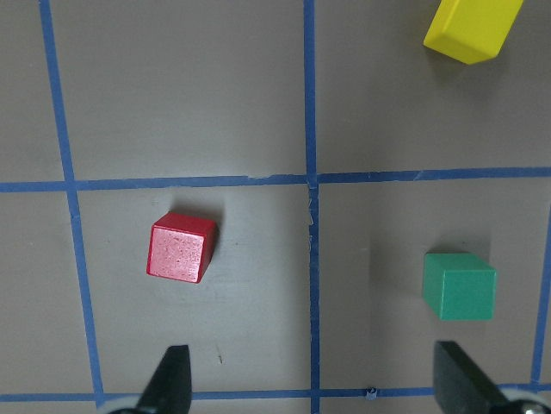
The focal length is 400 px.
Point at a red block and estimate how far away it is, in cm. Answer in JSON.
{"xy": [182, 239], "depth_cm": 35.2}
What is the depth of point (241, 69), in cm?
37.0
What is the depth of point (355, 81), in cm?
37.2
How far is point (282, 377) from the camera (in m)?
0.439
